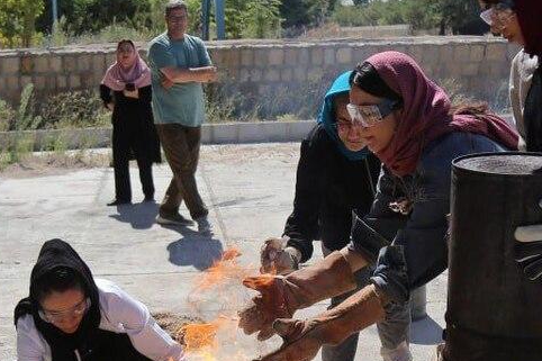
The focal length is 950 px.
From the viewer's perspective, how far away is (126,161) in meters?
9.29

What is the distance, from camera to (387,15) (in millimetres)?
34567

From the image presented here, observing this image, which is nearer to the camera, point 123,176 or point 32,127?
point 123,176

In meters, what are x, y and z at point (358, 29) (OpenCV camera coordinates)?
(2.76, -4.86, 31.76)

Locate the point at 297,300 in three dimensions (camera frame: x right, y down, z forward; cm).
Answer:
(9, 44, 343)

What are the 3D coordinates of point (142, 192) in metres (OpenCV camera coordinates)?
(-1.37, 0.13, 9.96)

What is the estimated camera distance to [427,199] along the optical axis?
3151 millimetres

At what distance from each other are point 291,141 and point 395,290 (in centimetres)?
1057

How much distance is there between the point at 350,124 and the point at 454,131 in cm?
35

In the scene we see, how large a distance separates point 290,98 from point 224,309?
393 inches

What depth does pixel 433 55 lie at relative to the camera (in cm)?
1611

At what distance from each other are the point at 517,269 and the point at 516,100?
768 millimetres

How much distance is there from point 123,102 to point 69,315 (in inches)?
240

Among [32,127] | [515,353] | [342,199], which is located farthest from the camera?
[32,127]

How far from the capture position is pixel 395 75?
3231 millimetres

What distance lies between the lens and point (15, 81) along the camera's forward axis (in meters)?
14.7

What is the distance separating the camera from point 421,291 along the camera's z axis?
19.3 feet

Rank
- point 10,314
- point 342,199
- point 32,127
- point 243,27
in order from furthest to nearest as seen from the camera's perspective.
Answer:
1. point 243,27
2. point 32,127
3. point 10,314
4. point 342,199

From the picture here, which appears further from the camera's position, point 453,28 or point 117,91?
point 453,28

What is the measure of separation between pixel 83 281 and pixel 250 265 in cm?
361

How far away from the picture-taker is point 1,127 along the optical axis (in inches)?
533

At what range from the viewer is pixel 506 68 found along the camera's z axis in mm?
16203

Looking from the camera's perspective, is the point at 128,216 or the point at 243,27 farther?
the point at 243,27
